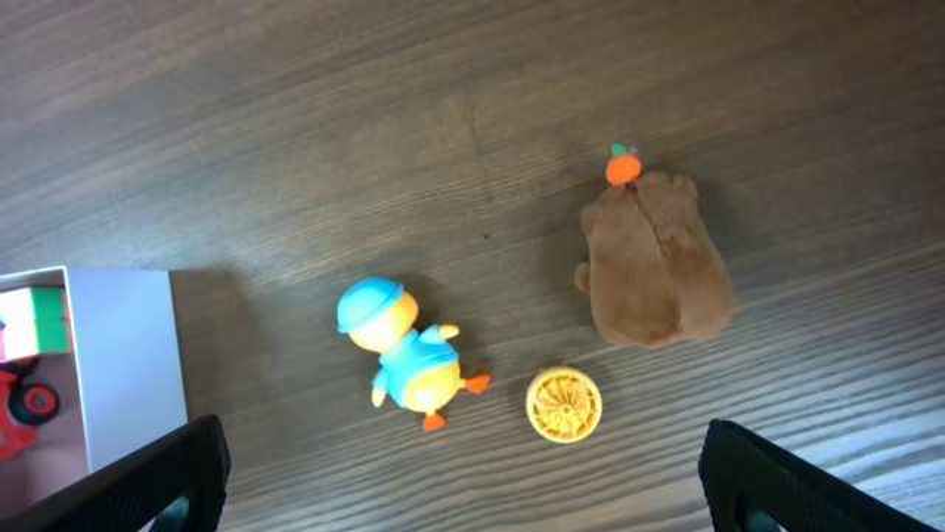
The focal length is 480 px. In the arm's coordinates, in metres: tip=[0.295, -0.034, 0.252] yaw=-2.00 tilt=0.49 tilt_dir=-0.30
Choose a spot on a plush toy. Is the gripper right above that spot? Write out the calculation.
Plush toy: pixel (654, 280)
Where the gripper would land: (494, 332)
Offset right in the image ~ 0.092 m
Offset up in the image ~ 0.038 m
Image right, in the arm's axes = (cos(yaw), sin(yaw)) = (cos(-2.00), sin(-2.00)) = (-0.416, -0.909)
Image up, in the arm's axes = (-sin(yaw), cos(yaw)) = (0.909, -0.416)
Move = offset right * image right + offset up * image up = 0.092 * (-0.416, -0.909) + 0.038 * (0.909, -0.416) = (-0.004, -0.099) m
Target = tip + move = (0.295, -0.034) + (-0.004, -0.099) = (0.291, -0.133) m
Distance to move = sqrt((-0.004)**2 + (-0.099)**2) = 0.099 m
Lined up (within 0.02 m)? 0.099 >= 0.02, so no
